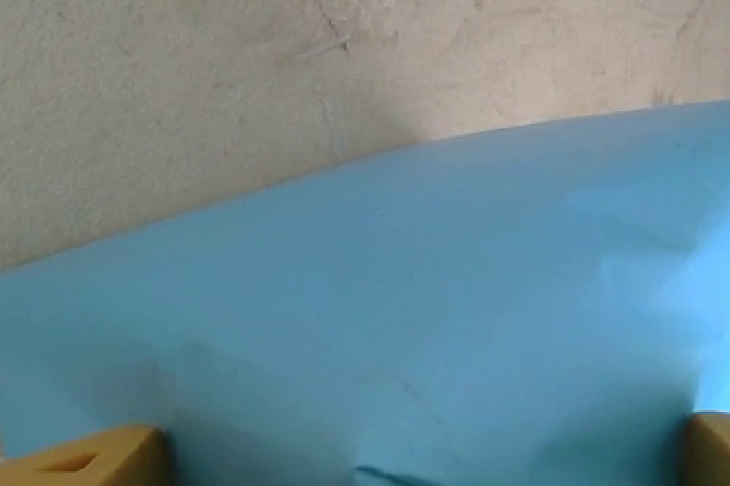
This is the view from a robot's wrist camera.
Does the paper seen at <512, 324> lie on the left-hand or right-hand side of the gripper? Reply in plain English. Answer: The side of the gripper that the paper seen at <512, 324> is on is the right.
